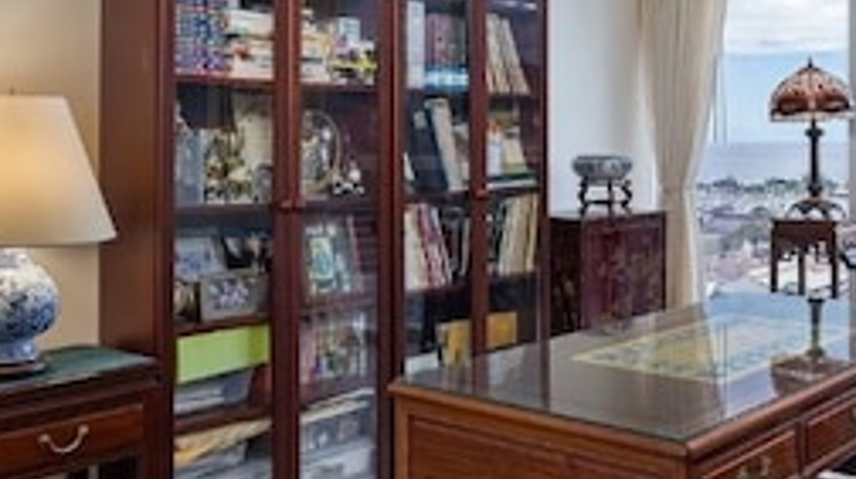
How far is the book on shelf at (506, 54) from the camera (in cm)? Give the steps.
Edges: (488, 12), (512, 95)
Real size: about 33.6 cm
Size in the image = sqrt((512 - 488)^2 + (95 - 12)^2) = 86 px
Focal length: about 1010 px
Distance = focal length * real size / size in the image = 1010 * 33.6 / 86 = 394.6 cm
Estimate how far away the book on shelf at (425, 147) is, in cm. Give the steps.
Edges: (419, 103), (432, 191)
Real size: about 31.7 cm
Size in the image = sqrt((432 - 419)^2 + (191 - 103)^2) = 89 px
Distance = focal length * real size / size in the image = 1010 * 31.7 / 89 = 359.7 cm
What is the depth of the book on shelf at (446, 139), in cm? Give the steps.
Edges: (429, 99), (466, 189)
Real size: about 35.8 cm
Size in the image = sqrt((466 - 429)^2 + (189 - 99)^2) = 97 px
Distance = focal length * real size / size in the image = 1010 * 35.8 / 97 = 372.8 cm
